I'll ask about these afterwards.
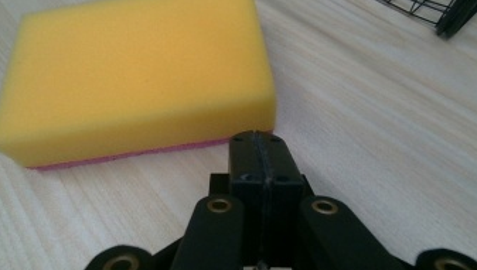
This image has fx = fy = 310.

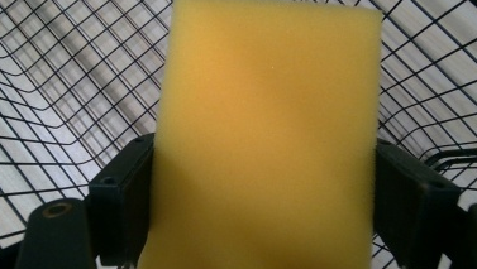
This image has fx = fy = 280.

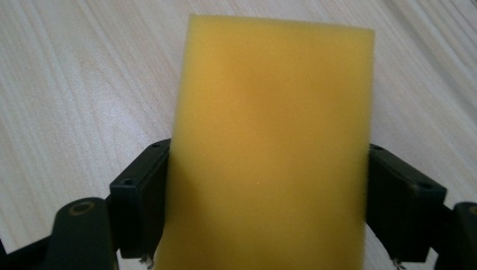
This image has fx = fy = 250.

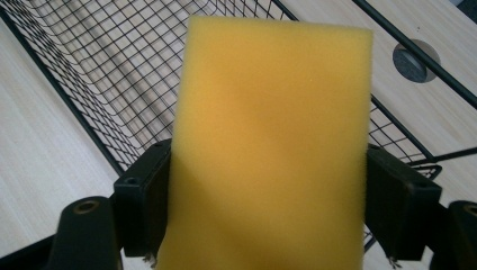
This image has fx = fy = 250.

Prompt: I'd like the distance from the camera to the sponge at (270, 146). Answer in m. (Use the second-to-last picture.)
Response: 0.081

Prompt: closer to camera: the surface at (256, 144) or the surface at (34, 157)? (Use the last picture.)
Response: surface at (256, 144)

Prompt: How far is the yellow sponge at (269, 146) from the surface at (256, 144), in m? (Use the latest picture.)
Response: 0.004

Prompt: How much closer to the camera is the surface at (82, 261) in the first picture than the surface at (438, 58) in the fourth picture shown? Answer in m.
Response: 0.130

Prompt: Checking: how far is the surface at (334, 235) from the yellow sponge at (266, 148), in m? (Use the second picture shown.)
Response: 0.032

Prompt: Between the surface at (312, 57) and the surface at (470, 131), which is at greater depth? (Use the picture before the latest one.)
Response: surface at (470, 131)

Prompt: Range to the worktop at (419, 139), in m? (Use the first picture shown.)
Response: 0.129

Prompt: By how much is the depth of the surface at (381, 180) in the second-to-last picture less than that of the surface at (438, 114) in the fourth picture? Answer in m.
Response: 0.157

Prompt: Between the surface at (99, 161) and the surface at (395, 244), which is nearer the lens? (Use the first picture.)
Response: surface at (395, 244)

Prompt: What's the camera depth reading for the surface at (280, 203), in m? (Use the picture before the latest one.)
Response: 0.080

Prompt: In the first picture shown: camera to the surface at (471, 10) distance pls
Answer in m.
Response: 0.142

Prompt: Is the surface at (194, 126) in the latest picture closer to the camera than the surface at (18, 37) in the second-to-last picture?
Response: Yes

